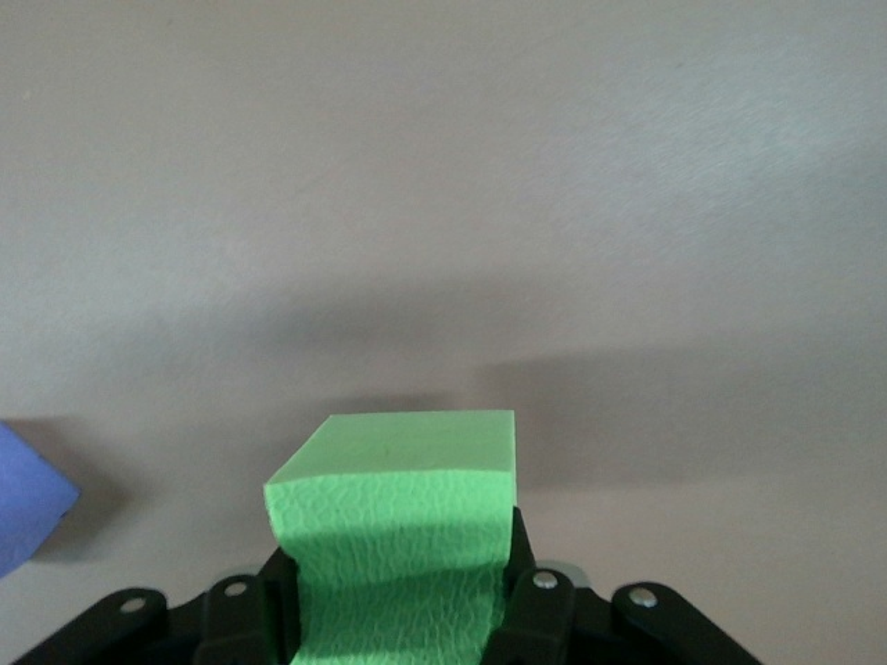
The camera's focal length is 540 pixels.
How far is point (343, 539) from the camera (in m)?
0.122
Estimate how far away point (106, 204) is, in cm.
25.5
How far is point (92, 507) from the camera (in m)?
0.284
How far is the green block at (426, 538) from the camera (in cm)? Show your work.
Physical size ≈ 5.4 cm
Edges: (277, 538), (509, 538)
Size in the image = 509 − 277 = 232 px
Depth = focal length × physical size / size in the image = 540 × 5.4 / 232 = 12.6 cm
